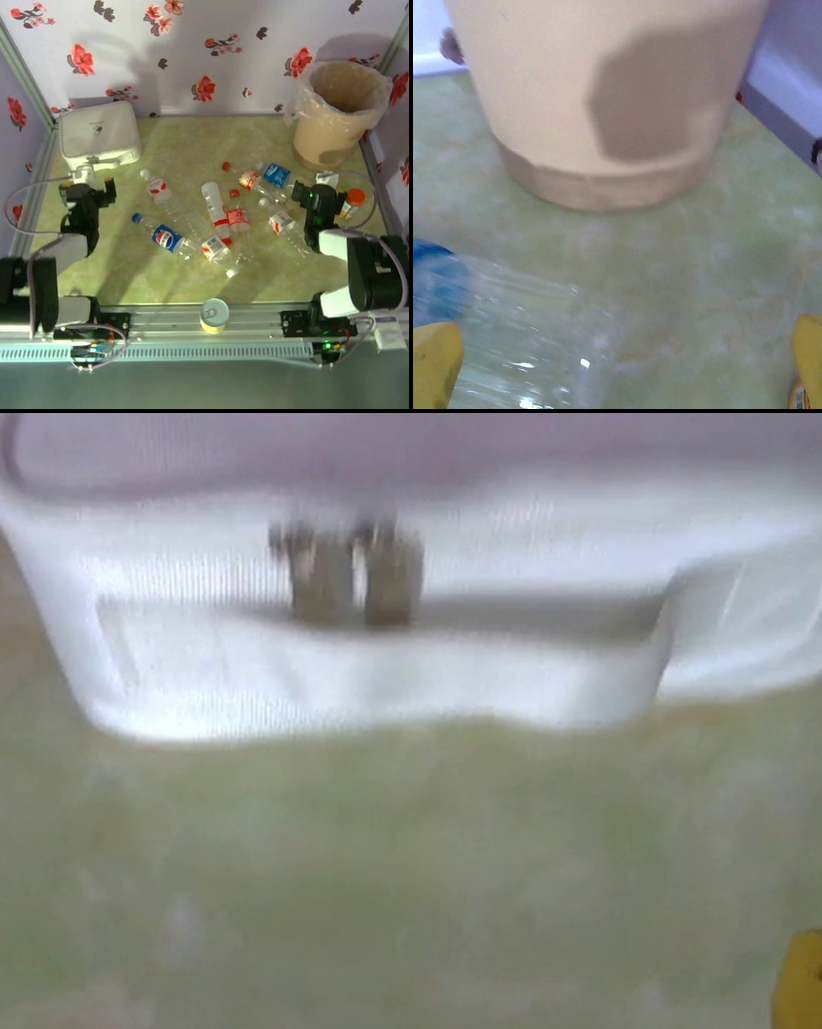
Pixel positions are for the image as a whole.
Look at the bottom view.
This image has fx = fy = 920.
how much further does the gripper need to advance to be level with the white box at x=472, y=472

around 13.4 cm

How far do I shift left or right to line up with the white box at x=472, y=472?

right: 3.4 cm

